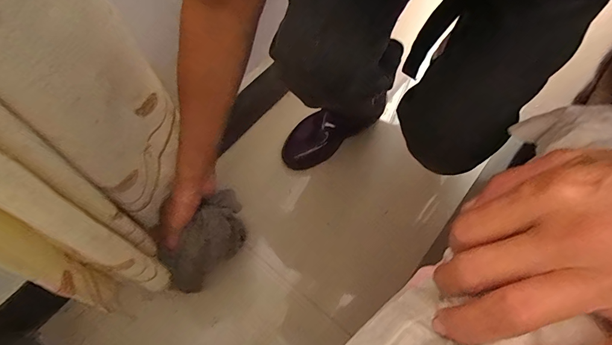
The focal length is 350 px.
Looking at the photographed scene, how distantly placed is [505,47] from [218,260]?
462 millimetres

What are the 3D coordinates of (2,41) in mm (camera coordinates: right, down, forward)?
(-168, -72, 196)

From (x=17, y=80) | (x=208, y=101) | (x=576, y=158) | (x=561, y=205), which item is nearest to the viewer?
(x=561, y=205)

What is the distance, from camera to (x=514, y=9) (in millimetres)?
408

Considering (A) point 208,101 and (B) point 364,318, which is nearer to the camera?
(A) point 208,101

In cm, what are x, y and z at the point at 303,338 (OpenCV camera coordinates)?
(-0.4, 27.5, 58.9)

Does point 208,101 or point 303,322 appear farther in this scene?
point 303,322

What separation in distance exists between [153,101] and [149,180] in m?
0.10

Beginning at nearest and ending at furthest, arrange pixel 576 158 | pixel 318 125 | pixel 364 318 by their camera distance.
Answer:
pixel 576 158
pixel 364 318
pixel 318 125

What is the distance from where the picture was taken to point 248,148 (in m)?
0.72

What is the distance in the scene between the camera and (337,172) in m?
0.71

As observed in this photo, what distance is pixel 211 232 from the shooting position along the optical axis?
477 mm

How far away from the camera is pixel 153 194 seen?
0.45 metres

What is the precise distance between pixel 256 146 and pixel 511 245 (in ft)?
2.00

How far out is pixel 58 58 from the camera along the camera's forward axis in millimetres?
238

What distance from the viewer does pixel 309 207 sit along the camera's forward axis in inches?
27.17

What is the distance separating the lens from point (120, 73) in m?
0.33

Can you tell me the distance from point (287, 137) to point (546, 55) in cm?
45.4

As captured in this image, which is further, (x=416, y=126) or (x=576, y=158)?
(x=416, y=126)

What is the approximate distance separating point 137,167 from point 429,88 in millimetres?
378

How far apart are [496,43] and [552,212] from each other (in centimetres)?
34.7

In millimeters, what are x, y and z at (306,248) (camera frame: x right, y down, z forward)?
(2, 141, 660)

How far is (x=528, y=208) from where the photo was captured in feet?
0.51
